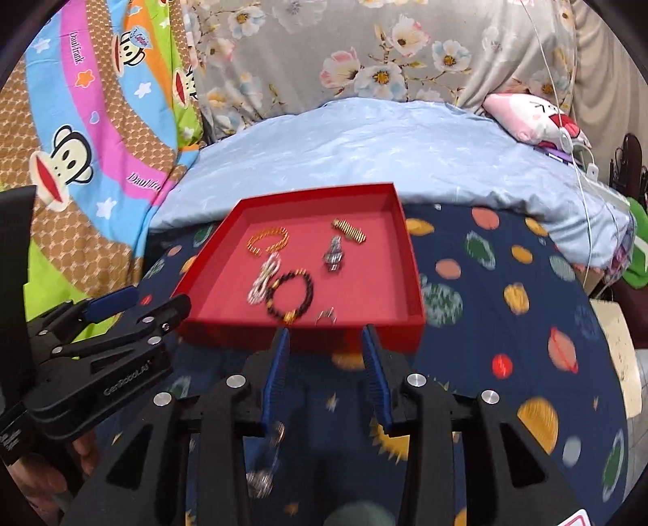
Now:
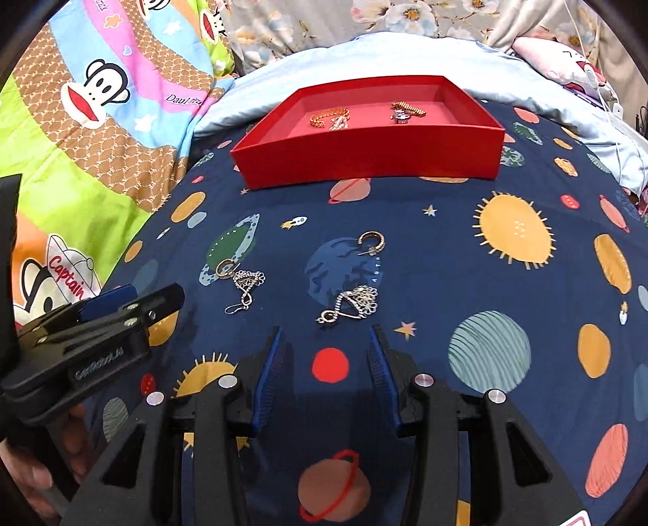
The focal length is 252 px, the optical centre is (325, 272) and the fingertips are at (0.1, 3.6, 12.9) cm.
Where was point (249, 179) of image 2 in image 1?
[182, 337]
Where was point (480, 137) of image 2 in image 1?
[397, 330]
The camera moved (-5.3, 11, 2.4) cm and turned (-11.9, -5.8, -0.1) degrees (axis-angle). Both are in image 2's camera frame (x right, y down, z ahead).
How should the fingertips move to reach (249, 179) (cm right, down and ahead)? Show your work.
Match in image 1: (182, 337)
Lens distortion: too large to triangulate
Estimated depth: about 22.9 cm
Right of the camera: about -7.6 cm
Down from the camera: about -9.3 cm
Offset = (right, down, depth) - fingertips = (-7.6, -9.3, 22.9) - (0.1, 3.6, 12.9) = (-7.7, -12.9, 10.0) cm
If I closed now, would that point be between the fingertips? no
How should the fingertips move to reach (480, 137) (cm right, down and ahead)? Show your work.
Match in image 1: (397, 330)
Lens distortion: too large to triangulate
Estimated depth: about 14.6 cm
Right of the camera: about 12.0 cm
Down from the camera: about -10.5 cm
Offset = (right, down, depth) - fingertips = (12.0, -10.5, 14.6) - (0.1, 3.6, 12.9) = (11.9, -14.1, 1.7) cm
If I closed now, would that point be between the fingertips? no
